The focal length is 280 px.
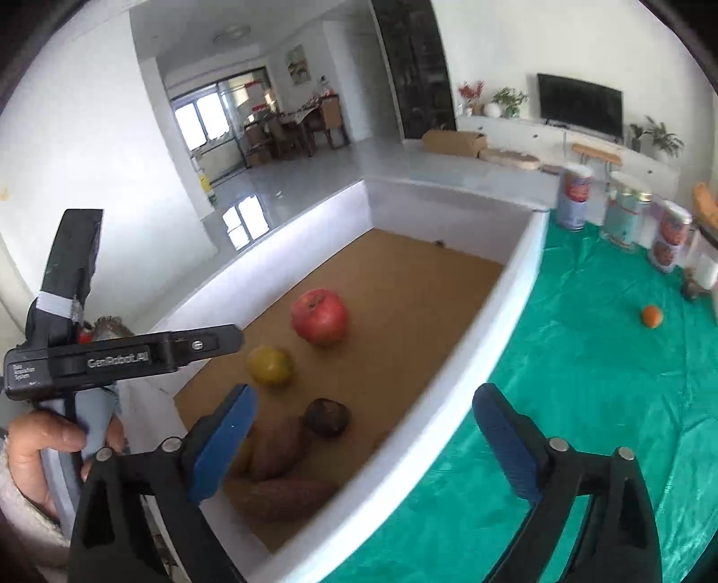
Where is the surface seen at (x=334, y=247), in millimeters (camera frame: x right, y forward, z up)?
(-46, 435, 97)

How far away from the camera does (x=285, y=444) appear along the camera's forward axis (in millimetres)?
203

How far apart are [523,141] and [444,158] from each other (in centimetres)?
84.7

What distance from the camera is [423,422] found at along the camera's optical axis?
13.4cm

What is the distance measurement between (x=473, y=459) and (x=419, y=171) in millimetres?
2475

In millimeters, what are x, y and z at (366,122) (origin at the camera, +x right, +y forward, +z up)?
(47, 3696, 2949)

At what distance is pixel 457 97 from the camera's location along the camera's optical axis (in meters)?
2.193

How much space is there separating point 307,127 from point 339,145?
61.9 centimetres

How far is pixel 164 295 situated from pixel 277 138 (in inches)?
134.36

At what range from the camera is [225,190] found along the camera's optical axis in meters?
3.812

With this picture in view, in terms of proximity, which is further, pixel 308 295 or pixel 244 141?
pixel 244 141

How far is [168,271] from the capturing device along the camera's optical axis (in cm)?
179.4

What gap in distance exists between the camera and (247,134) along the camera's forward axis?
13.357 feet

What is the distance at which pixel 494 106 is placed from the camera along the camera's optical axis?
1.995m

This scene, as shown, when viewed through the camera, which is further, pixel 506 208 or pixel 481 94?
pixel 481 94

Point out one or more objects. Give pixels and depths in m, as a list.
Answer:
- green bench [584, 381]: 0.206 m

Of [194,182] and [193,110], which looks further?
[193,110]

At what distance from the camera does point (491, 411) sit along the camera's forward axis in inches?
3.43
